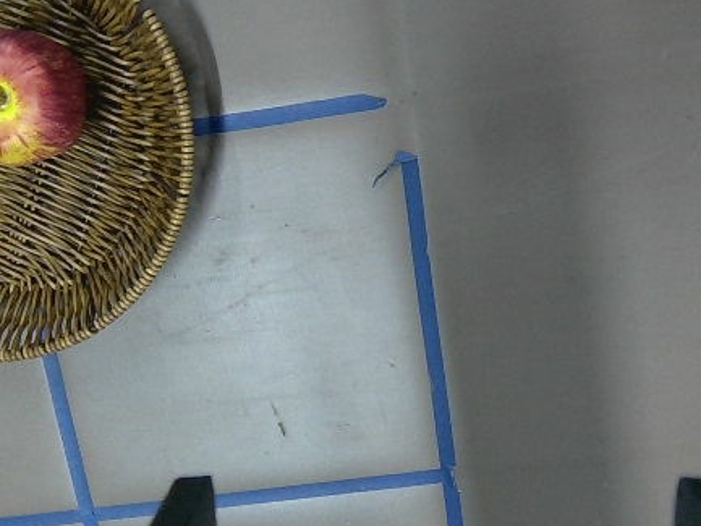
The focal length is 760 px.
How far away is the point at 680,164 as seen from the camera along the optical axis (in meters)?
0.424

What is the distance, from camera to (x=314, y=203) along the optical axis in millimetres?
443

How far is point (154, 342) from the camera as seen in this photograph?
1.549 ft

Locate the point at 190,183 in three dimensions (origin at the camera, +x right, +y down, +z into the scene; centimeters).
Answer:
(-8.7, -4.3, 41.4)

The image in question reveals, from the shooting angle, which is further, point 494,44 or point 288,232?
point 288,232

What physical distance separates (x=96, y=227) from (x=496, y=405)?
265mm

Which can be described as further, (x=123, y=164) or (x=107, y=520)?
(x=107, y=520)

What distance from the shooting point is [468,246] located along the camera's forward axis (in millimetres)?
444

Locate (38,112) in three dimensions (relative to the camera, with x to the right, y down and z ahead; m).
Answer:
(-0.156, -0.075, 0.382)

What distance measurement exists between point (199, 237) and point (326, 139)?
0.096m

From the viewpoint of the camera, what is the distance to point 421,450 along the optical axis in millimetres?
481

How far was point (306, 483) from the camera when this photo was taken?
492mm

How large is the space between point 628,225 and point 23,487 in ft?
1.373

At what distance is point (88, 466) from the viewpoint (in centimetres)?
49.8

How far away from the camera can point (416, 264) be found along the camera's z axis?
449 millimetres

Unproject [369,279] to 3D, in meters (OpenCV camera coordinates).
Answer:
(0.012, 0.010, 0.453)

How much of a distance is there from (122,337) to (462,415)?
0.710 ft

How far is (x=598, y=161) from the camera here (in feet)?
1.399

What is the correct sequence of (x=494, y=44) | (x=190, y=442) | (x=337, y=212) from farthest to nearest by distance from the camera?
(x=190, y=442)
(x=337, y=212)
(x=494, y=44)

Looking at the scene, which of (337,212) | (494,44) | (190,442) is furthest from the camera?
(190,442)

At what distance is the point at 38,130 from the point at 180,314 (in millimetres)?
139

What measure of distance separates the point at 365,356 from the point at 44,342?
18.8 centimetres

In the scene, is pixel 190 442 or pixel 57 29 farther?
pixel 190 442
